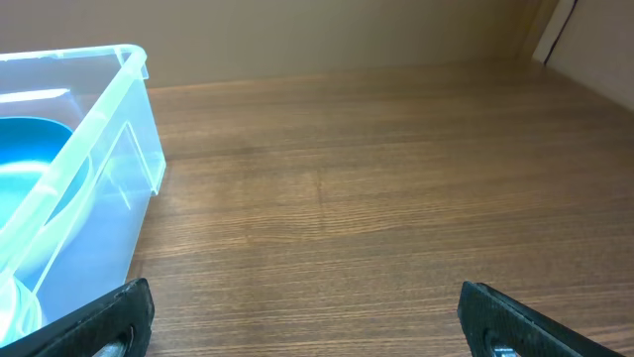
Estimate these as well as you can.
Q: How much distance separates the camera from the spot at (x=176, y=302) in cm? Leave out the unit.
A: 26.1
Q: How much distance separates the camera from the spot at (x=515, y=15) in cm? Leave out the unit.
A: 60.0
Q: How much distance separates the camera from the spot at (x=403, y=148) in cm? Leave out the unit.
A: 42.0
Q: How much distance separates the camera from the spot at (x=170, y=25) in cm? Leave out the unit.
A: 52.6
Q: How much distance separates the camera from the spot at (x=72, y=242) in cm? Leave out the unit.
A: 21.0
Q: How much distance separates the camera from the spot at (x=238, y=209) in cm? Leave out the unit.
A: 34.0
